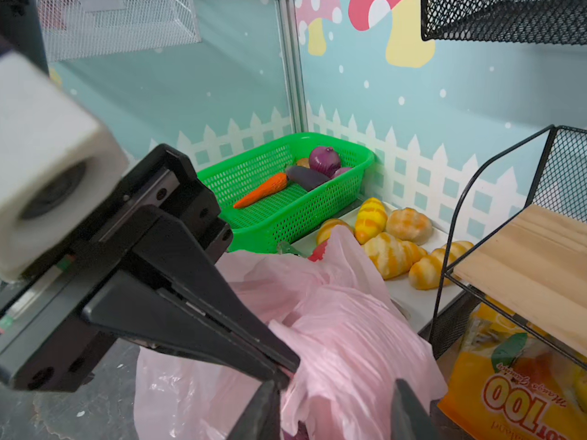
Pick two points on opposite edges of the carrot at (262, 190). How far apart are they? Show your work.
True size: about 14.1 cm
Edge pixels: (234, 207), (287, 177)
Size in pixels = sqrt((287 - 234)^2 + (207 - 177)^2) = 61 px
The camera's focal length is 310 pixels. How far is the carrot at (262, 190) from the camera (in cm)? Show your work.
Depth = focal length * true size / size in pixels = 310 * 14.1 / 61 = 71.7 cm
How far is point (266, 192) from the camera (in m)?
0.726
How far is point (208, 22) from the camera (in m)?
0.649
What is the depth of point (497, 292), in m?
0.256
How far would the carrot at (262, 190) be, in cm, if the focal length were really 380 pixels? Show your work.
Depth = focal length * true size / size in pixels = 380 * 14.1 / 61 = 87.8 cm
